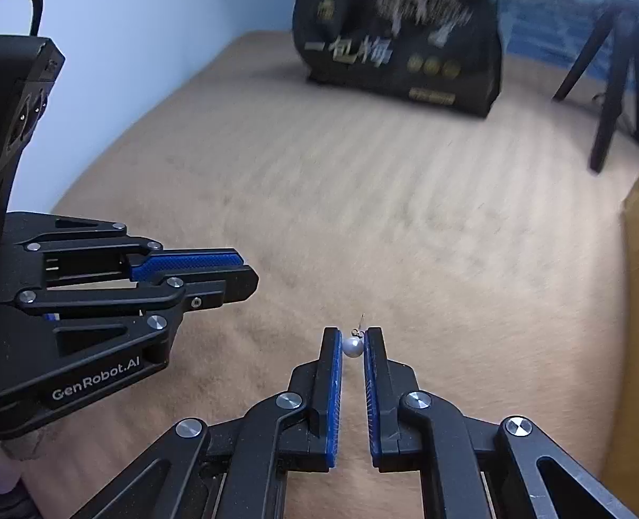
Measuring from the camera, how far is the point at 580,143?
228mm

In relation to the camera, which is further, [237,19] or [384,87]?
[237,19]

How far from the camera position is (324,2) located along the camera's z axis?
28.0 cm

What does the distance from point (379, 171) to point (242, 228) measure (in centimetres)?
11.6

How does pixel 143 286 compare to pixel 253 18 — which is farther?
pixel 253 18

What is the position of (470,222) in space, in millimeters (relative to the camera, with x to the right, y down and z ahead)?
(102, -25, 204)

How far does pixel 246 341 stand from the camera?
191 mm

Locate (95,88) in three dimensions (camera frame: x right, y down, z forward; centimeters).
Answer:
(-34.6, -25.1, 35.4)

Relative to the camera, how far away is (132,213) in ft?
0.961

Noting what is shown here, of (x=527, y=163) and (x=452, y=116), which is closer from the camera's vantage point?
(x=527, y=163)

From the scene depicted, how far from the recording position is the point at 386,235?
21.2 cm

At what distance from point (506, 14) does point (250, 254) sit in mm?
827

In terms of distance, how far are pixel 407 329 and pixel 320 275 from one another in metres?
0.065

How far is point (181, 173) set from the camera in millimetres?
310

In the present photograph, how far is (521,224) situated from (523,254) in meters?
0.026

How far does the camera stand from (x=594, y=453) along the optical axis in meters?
0.102

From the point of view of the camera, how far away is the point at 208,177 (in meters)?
0.294
